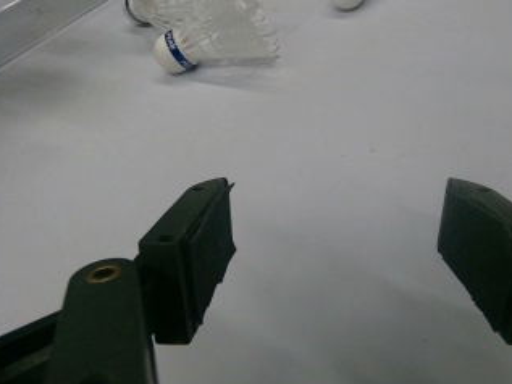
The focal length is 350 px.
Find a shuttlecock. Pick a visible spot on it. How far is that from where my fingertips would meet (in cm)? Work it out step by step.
Where the fingertips would meet: pixel (335, 213), depth ~ 11.2 cm
Shuttlecock: pixel (223, 34), depth ~ 21.2 cm
Ahead = object depth - fingertip depth = 21.2 - 11.2 = 10.0 cm
Right of the fingertips ~ -6.0 cm
Down from the fingertips ~ -10.3 cm
Total distance = sqrt(ahead**2 + right**2 + down**2) = sqrt(10.0**2 + (-6.0)**2 + (-10.3)**2) = 15.6 cm
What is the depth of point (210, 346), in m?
0.12
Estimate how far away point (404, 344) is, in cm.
10.9
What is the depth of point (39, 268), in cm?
15.5
